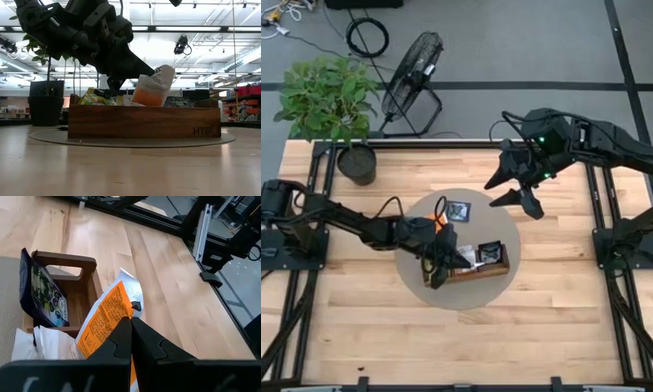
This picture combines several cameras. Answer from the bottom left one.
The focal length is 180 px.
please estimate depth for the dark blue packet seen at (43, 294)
The camera is separated from the dark blue packet seen at (43, 294) by 15.0 cm.
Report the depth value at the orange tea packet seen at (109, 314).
Seen from the camera, the orange tea packet seen at (109, 314) lies at a depth of 12.1 cm.
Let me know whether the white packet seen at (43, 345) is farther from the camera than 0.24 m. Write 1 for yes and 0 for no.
0
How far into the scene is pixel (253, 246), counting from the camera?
Measured from the camera, pixel (253, 246) is 63.2 cm away.
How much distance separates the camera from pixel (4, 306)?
Pixel (4, 306) is at a depth of 18.4 cm.
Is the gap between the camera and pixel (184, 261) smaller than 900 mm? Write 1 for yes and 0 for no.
1
